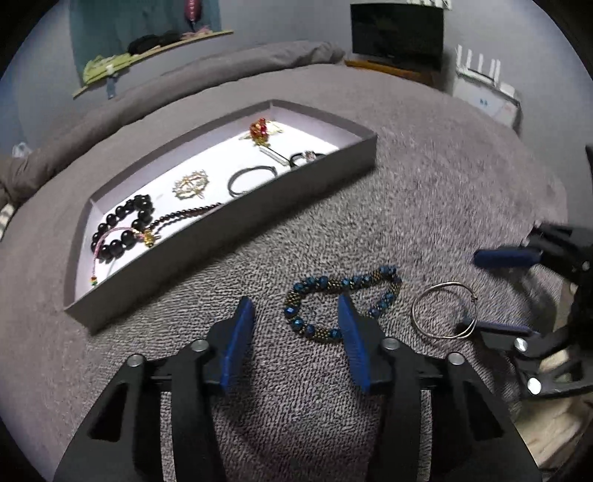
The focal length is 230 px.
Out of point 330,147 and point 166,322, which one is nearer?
point 166,322

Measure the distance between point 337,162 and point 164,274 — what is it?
0.479 feet

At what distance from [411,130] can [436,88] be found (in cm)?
133.8

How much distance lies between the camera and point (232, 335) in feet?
0.279

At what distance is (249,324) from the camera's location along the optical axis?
0.353 ft

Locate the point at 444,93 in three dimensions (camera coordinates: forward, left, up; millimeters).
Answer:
(430, -412, 422)

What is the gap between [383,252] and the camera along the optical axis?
14.3 centimetres

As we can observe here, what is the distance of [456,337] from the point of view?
0.367 feet

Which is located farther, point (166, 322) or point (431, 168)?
point (431, 168)

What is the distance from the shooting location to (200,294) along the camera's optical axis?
0.128m

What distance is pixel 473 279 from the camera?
0.134 metres

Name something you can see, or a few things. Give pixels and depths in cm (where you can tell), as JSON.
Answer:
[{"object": "grey tray", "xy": [208, 237], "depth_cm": 13.5}, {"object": "TV", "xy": [396, 35]}, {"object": "red ornament", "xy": [259, 129], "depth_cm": 25.5}, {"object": "gold brooch", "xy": [191, 184], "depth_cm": 21.8}, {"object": "rolled duvet", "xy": [208, 77], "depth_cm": 57.5}, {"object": "dark bangle", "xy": [252, 180]}]

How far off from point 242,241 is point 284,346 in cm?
7.5

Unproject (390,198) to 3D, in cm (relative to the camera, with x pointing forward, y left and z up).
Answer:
(16.9, -7.5, 3.7)

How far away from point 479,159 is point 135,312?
41.3 cm

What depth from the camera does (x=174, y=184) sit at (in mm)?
220

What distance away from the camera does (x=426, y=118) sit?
28.4 cm
